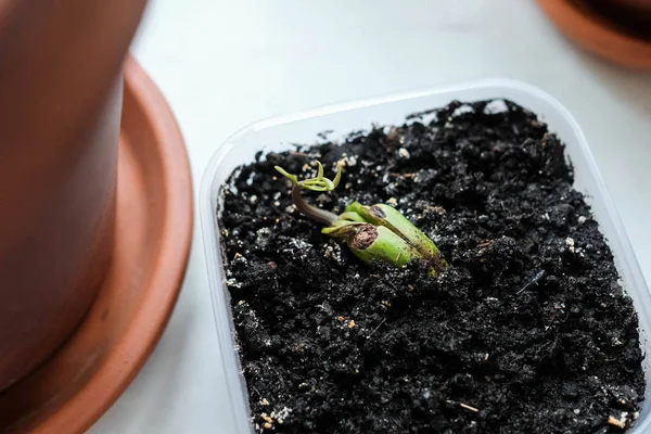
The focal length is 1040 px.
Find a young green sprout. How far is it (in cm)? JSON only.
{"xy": [367, 227], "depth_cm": 25.7}
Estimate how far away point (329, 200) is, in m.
0.275
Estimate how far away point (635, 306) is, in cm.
26.2
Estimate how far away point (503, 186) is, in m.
0.279
